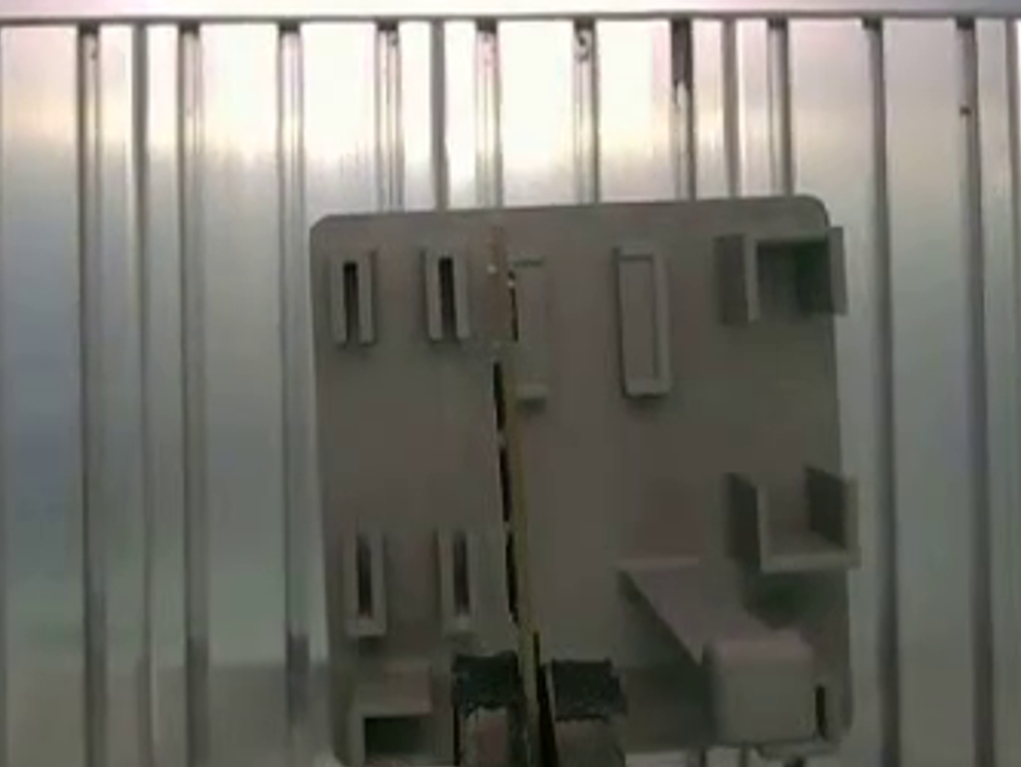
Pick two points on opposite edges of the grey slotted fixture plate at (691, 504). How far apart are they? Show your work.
Actual size ≈ 20.4 cm
Edge pixels: (323, 493), (841, 472)
Size in pixels = √((841 - 323)² + (493 - 472)²) = 518 px
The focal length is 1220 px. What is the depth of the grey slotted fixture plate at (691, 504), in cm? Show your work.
Depth = focal length × actual size / size in pixels = 1220 × 20.4 / 518 = 48.0 cm
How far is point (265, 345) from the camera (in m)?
0.482
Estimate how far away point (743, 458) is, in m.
0.480
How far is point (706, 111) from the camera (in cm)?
49.4
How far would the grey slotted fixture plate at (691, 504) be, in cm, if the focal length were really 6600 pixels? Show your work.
Depth = focal length × actual size / size in pixels = 6600 × 20.4 / 518 = 259.9 cm
